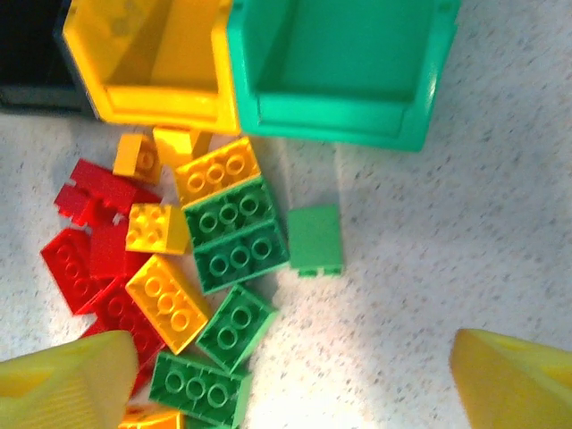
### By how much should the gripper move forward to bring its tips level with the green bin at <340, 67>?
21.7 centimetres.

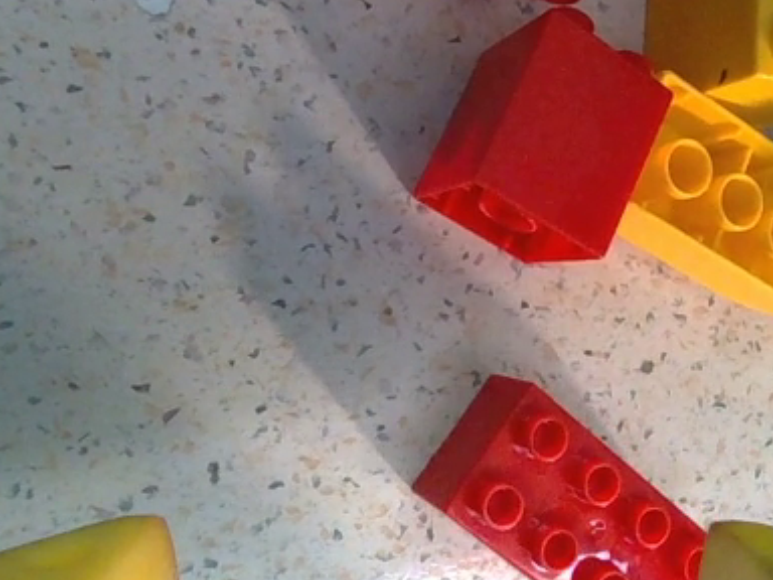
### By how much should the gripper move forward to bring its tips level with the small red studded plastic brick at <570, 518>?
5.4 centimetres.

